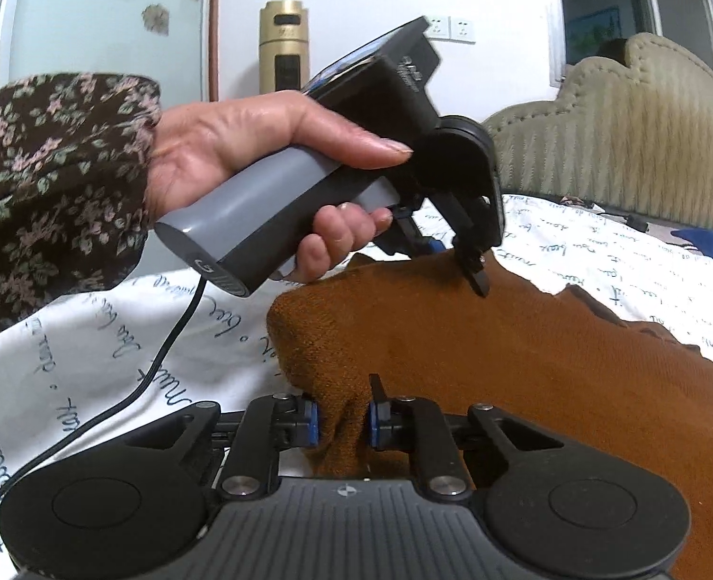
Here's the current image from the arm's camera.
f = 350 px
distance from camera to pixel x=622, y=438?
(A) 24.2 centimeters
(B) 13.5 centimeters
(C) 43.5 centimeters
B
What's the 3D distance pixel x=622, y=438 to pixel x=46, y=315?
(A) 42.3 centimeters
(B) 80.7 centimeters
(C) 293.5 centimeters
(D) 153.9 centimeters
A
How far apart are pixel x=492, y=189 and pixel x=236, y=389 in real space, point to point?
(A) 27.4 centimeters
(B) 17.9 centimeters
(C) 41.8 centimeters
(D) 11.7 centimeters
B
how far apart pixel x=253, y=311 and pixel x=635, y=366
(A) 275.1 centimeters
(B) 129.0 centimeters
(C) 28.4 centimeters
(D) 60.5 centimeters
C
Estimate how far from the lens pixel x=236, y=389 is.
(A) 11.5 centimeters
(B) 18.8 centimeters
B
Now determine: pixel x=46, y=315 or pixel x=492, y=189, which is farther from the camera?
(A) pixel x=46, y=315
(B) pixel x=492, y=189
A
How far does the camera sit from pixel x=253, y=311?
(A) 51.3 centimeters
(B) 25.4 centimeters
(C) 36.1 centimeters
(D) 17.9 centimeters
B
